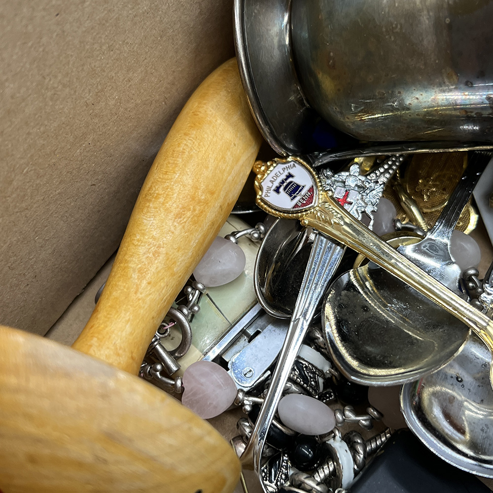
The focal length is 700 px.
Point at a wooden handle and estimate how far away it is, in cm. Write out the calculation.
Pixel: (173, 217)
Opposite edges: (107, 360), (235, 61)
Span in pixels = sqrt((235 - 107)^2 + (360 - 61)^2) = 325 px
Physical span: about 7.9 cm
Distance = focal length * physical span / span in pixels = 700 * 7.9 / 325 = 17.0 cm
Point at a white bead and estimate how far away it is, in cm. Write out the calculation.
Pixel: (207, 389)
Opposite edges: (193, 363), (221, 412)
Span in pixels = sqrt((221 - 193)^2 + (412 - 363)^2) = 56 px
Physical span: about 1.4 cm
Distance = focal length * physical span / span in pixels = 700 * 1.4 / 56 = 17.5 cm
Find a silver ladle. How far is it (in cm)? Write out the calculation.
Pixel: (320, 262)
Opposite edges: (256, 469), (332, 173)
Span in pixels = sqrt((332 - 256)^2 + (469 - 173)^2) = 306 px
Physical span: about 8.0 cm
Distance = focal length * physical span / span in pixels = 700 * 8.0 / 306 = 18.3 cm
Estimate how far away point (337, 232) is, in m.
0.181
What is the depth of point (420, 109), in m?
0.168
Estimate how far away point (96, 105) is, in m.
0.166
